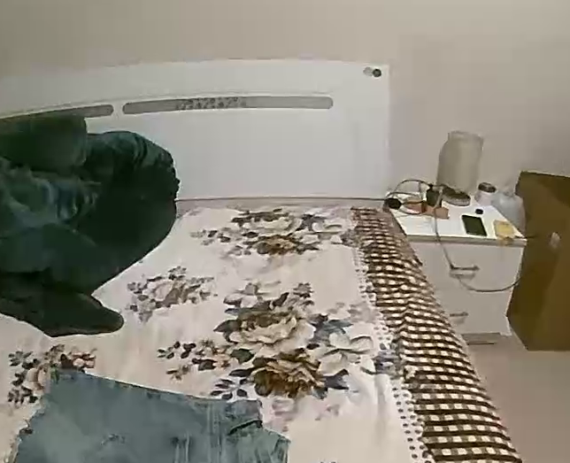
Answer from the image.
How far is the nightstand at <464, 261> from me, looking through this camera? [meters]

1.857 m

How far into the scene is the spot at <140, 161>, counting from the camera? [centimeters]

175.1 cm

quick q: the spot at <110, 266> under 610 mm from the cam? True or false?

false

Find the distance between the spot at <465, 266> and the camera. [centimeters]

186.4 cm

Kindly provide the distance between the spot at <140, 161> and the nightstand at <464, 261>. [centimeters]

114.6 cm

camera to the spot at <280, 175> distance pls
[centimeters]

198.9 cm

